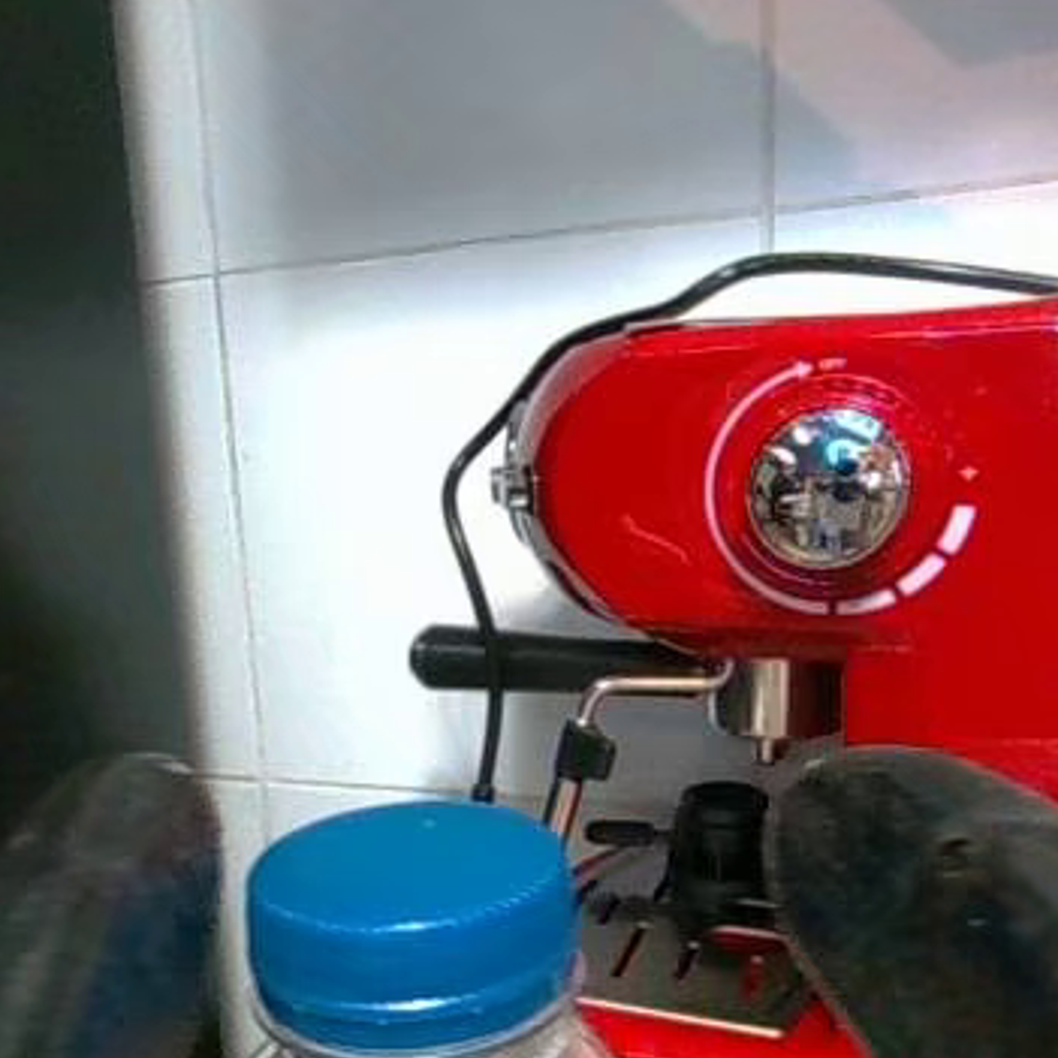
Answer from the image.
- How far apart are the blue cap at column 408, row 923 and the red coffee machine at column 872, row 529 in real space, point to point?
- roughly 28.2 cm
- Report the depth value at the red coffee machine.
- roughly 35.1 cm
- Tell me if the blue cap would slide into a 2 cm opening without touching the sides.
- nope
